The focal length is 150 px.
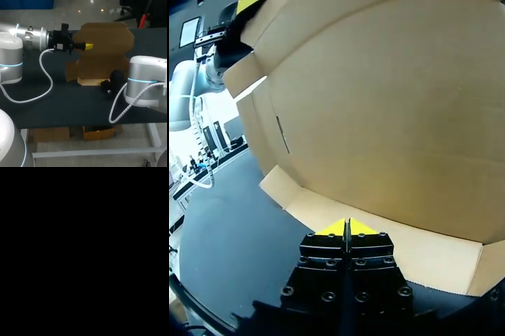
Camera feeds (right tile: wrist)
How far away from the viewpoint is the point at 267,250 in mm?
111

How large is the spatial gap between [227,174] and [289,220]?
14.84 inches

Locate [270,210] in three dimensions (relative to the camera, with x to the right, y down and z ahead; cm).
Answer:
(-8.2, 5.2, 16.4)

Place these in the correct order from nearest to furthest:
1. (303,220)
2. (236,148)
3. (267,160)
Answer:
(303,220), (267,160), (236,148)

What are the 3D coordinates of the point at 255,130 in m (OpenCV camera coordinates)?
(-0.110, -0.050, 0.172)

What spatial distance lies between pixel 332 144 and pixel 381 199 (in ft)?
0.178

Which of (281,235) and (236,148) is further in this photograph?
(236,148)

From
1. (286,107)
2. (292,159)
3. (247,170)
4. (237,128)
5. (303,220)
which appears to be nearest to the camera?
(286,107)

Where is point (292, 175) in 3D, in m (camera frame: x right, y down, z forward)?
(-0.058, 0.010, 0.182)

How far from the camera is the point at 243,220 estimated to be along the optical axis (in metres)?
0.156

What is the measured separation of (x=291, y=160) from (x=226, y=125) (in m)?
3.058

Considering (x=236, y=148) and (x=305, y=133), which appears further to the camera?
(x=236, y=148)

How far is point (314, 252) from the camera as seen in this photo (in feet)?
0.242

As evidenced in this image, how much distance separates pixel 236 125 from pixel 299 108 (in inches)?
119.59

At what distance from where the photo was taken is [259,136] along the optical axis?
0.580 ft

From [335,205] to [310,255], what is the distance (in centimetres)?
7.4

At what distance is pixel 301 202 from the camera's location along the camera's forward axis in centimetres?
16.4

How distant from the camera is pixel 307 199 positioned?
0.541ft

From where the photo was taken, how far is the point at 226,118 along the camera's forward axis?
225.7 cm

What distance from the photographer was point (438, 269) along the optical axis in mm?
59

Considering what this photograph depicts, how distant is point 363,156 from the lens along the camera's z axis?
0.309 feet

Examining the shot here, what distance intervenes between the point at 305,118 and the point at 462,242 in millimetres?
153

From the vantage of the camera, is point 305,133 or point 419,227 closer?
point 419,227
